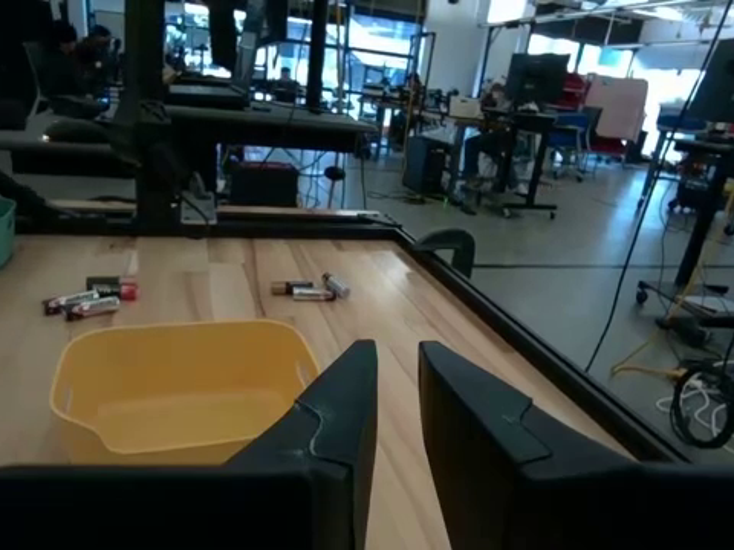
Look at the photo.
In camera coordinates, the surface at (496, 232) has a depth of 4.271 metres.
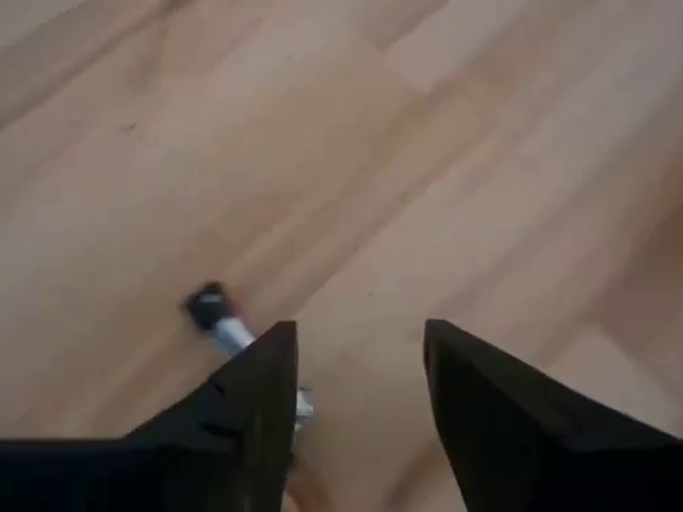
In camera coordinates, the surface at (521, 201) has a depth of 0.170 metres.
